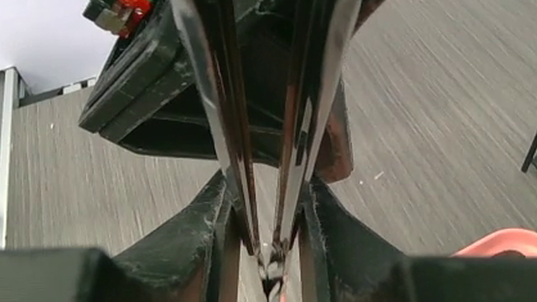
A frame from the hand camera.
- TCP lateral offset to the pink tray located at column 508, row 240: Right 17.6 cm
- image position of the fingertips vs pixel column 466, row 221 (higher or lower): Higher
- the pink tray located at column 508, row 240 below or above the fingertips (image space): Below
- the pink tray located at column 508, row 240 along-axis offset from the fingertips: 9.5 cm
